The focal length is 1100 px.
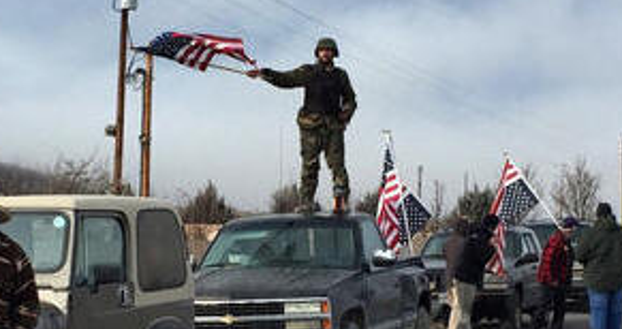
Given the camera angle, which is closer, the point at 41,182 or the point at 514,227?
the point at 514,227

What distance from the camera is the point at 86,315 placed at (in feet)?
23.8

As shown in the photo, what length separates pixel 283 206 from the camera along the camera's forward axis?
129ft

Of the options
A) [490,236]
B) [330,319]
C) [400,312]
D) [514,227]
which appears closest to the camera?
[330,319]

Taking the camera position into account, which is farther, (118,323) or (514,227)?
(514,227)

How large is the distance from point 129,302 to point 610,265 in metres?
8.75

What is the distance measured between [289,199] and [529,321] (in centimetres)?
1901

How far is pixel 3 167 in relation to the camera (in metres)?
35.9

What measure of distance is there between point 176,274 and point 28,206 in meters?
1.50

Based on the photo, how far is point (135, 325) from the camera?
7928 mm

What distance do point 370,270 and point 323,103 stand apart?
282 centimetres

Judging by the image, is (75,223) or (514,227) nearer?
(75,223)

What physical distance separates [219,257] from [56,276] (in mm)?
4975

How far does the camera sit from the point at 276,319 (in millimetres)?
10739

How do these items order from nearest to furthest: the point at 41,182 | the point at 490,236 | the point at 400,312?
the point at 400,312, the point at 490,236, the point at 41,182

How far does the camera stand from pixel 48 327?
22.2 ft

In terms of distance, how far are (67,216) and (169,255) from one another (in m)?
1.29

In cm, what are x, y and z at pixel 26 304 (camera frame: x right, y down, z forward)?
(-155, 76, 589)

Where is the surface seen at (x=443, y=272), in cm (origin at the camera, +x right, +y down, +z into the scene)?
(218, 179, 1824)

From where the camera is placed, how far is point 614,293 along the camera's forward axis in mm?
15125

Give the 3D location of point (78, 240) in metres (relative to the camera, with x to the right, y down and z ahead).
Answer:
(-1.60, 0.52, 7.47)

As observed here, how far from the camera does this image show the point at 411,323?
13468 mm

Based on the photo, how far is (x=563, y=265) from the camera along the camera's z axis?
17.2 meters
